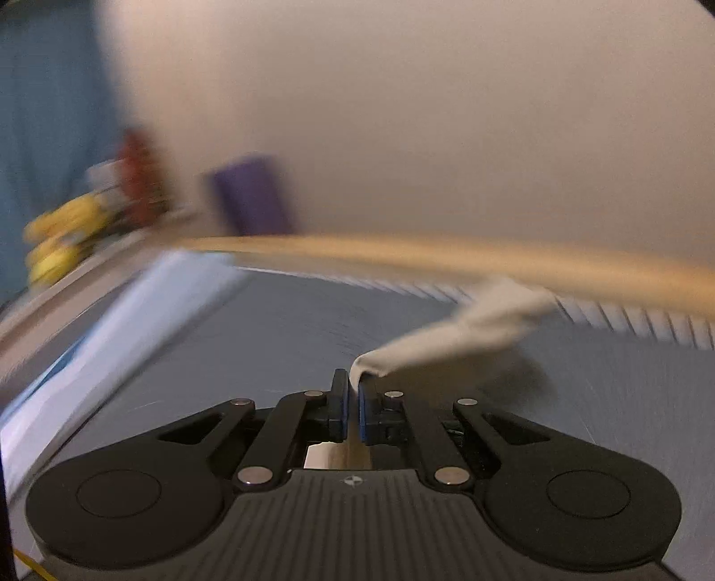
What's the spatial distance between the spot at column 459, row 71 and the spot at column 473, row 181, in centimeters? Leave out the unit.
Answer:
26.7
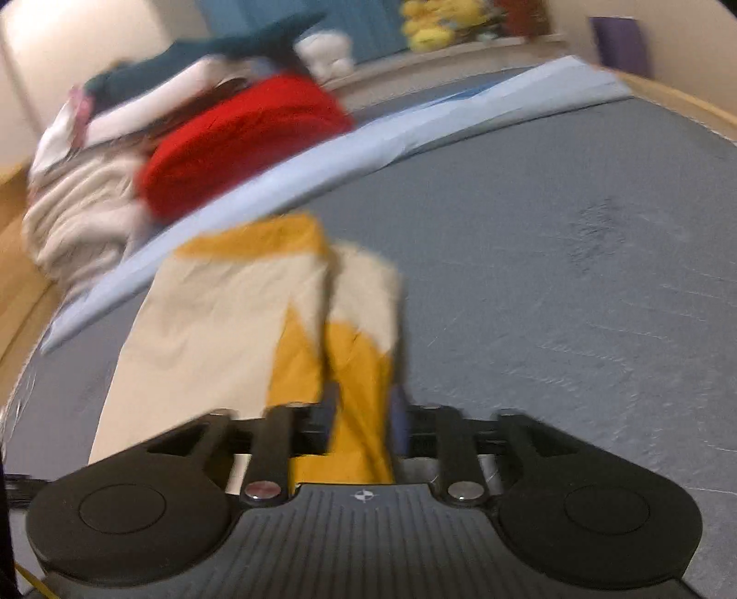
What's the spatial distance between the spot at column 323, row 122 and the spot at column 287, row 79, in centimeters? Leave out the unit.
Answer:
23.2
